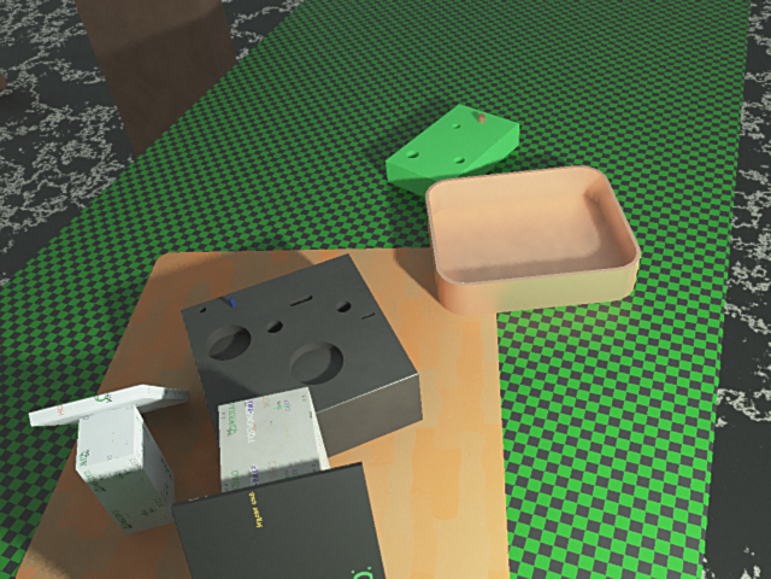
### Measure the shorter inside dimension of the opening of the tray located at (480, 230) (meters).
0.187 m

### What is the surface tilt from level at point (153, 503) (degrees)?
90°

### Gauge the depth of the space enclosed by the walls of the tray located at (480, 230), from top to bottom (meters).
0.043 m

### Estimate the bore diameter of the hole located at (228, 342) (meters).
0.046 m

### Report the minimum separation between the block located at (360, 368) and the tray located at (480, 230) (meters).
0.084 m

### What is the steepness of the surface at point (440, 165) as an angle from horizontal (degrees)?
0°

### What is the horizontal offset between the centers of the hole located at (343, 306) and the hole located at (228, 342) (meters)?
0.120 m

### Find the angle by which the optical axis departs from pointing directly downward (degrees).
46°

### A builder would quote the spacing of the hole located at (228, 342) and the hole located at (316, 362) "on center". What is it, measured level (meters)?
0.096 m

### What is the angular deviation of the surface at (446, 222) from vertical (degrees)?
90°

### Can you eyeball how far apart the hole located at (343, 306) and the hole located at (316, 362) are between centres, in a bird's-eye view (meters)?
0.076 m

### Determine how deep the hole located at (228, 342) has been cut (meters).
0.014 m

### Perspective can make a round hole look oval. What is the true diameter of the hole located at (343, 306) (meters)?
0.016 m

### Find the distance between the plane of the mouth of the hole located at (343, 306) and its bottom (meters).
0.015 m

